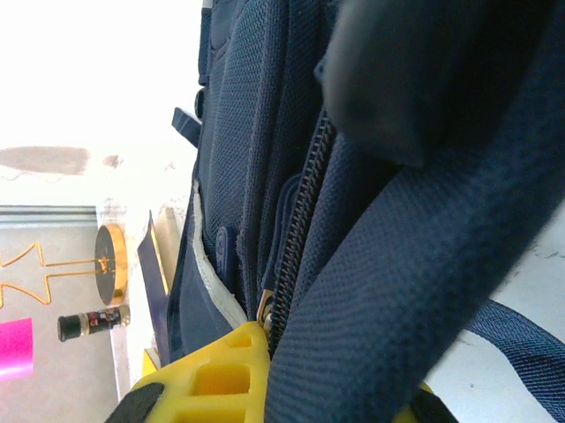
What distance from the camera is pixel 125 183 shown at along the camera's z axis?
0.62 m

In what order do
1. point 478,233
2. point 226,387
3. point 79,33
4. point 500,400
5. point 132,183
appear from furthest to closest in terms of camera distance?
point 132,183 > point 79,33 > point 500,400 > point 226,387 > point 478,233

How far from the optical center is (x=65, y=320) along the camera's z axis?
0.56 m

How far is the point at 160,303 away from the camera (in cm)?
46.7

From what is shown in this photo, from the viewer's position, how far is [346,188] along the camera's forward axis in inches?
2.50

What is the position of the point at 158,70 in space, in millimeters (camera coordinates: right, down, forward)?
(-178, -207, 496)

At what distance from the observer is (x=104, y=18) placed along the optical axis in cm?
39.9

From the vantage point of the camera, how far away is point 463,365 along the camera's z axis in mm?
184

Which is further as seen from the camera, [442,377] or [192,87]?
[192,87]

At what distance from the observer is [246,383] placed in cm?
7.0

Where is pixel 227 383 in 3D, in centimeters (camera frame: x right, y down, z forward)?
(-1.1, 3.5, 7.1)

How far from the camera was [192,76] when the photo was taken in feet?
1.38

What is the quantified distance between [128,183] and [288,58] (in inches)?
23.40

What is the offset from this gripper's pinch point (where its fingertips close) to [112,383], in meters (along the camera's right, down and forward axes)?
(-0.362, 0.325, 0.639)

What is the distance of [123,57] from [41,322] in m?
0.57

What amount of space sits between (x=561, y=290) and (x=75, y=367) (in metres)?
0.83

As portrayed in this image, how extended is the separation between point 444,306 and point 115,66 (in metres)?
0.54

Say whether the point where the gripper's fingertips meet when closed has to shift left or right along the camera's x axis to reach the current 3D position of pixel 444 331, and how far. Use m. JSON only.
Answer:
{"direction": "right", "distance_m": 0.020}

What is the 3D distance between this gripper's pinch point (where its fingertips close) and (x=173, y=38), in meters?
0.47

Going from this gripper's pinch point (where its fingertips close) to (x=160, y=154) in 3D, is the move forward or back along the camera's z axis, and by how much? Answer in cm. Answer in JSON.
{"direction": "forward", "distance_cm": 40.7}

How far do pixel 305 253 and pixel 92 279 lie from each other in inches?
33.69

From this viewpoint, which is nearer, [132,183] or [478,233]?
[478,233]

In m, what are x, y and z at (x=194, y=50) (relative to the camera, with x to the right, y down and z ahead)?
(-0.105, -0.197, 0.414)

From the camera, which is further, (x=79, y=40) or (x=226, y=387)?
(x=79, y=40)

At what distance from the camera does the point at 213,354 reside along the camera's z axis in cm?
7.4

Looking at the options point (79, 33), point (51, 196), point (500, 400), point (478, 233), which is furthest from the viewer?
point (51, 196)
